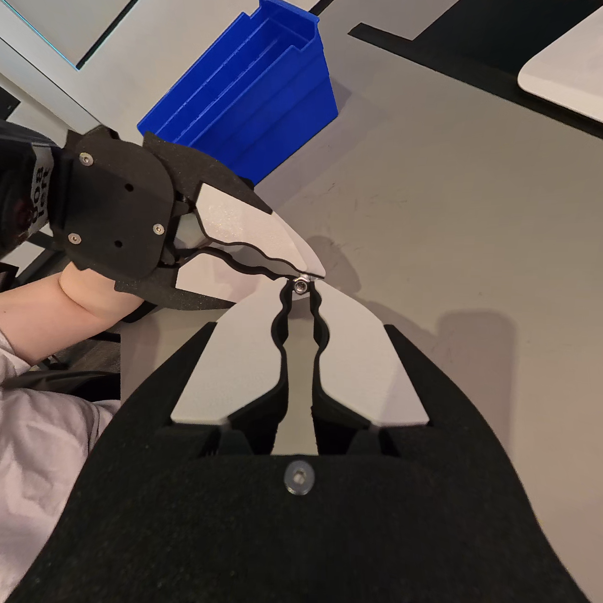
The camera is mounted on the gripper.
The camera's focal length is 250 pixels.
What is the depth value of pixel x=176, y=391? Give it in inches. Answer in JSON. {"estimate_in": 2.7}
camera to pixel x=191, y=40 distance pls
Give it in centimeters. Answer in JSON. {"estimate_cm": 193.8}
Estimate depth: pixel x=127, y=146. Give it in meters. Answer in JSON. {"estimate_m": 0.124}
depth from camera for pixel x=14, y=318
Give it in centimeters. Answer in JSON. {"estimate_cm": 30.8}
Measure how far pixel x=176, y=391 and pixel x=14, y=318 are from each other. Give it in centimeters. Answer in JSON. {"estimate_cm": 39.6}
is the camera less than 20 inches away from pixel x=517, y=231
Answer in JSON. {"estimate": true}
